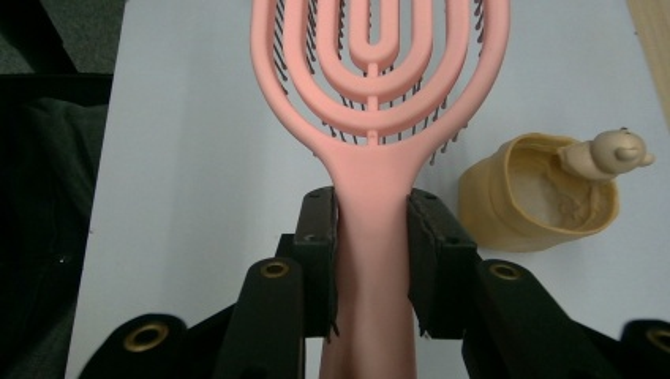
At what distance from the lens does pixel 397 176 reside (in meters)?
0.091

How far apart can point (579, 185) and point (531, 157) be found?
0.035 metres

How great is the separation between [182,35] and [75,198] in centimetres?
19.3

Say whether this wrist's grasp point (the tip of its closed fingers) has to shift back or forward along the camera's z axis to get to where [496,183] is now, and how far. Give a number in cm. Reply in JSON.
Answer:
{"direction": "forward", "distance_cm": 10.0}

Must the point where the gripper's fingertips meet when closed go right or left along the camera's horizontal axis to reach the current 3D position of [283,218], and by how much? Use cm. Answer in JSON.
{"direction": "left", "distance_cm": 4.7}

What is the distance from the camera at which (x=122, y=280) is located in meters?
0.233

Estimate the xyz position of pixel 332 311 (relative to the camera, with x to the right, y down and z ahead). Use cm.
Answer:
(0.0, 2.7, 7.5)

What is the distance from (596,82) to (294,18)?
1.193ft

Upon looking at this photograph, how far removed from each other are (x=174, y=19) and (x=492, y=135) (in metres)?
0.293

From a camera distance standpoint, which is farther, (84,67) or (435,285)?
(84,67)

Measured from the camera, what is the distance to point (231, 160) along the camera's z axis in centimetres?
26.5

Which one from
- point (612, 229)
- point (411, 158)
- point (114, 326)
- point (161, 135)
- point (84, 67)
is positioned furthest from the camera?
point (84, 67)

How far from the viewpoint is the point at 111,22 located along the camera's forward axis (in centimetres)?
107.7

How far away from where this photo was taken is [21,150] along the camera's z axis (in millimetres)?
327

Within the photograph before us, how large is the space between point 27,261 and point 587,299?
1.546ft

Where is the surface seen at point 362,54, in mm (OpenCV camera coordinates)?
(8, -36, 93)

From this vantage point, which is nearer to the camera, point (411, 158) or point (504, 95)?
point (411, 158)

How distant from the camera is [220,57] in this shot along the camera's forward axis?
28.9cm

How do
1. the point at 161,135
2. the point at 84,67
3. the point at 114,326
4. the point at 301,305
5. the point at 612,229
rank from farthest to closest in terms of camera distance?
the point at 84,67 > the point at 612,229 > the point at 161,135 > the point at 114,326 > the point at 301,305

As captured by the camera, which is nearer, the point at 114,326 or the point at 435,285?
the point at 435,285

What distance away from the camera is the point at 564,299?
0.267 m

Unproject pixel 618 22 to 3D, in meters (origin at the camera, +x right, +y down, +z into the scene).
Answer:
(0.299, -0.175, 0.360)

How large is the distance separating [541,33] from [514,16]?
3.2 centimetres

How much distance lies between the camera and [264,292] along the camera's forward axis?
0.061 metres

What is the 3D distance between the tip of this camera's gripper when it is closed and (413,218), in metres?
0.029

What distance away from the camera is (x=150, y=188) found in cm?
25.2

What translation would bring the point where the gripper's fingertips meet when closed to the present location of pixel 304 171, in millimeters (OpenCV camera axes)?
(-33, -21, 157)
